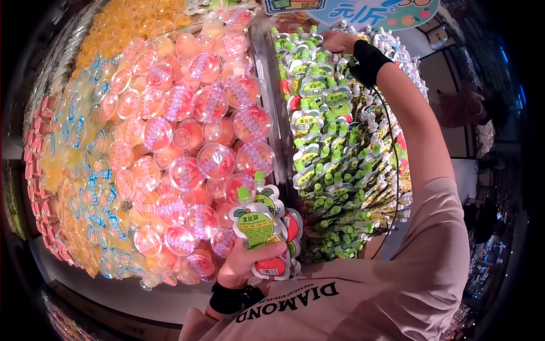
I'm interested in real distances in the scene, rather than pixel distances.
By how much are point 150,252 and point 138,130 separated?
10.91 inches

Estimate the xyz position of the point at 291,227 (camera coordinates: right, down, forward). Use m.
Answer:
(0.037, 0.085, 0.250)

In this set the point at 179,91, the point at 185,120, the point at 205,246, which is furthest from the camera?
the point at 205,246

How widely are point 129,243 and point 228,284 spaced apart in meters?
0.319

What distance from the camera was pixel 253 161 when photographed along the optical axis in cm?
33.5

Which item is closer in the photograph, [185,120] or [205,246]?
[185,120]

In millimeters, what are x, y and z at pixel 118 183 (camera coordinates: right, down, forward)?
(-350, 30, 300)

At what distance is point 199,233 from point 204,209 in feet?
0.181

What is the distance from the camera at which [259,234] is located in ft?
0.794

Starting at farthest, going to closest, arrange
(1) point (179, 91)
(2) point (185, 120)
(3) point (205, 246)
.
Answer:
1. (3) point (205, 246)
2. (2) point (185, 120)
3. (1) point (179, 91)

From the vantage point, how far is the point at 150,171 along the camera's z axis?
315 millimetres

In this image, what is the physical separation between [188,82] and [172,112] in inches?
5.14

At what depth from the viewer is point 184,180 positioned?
330 millimetres

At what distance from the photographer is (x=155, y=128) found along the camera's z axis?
11.70 inches

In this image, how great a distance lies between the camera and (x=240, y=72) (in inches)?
13.07

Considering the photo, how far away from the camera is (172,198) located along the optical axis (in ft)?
1.078

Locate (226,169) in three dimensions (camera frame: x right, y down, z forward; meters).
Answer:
(-0.077, -0.003, 0.330)

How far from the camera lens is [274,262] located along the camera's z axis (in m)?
0.248

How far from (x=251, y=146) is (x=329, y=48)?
0.318 metres

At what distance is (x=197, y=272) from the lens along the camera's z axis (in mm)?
361

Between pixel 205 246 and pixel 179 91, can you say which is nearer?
pixel 179 91

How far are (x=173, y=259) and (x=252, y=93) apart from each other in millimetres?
439
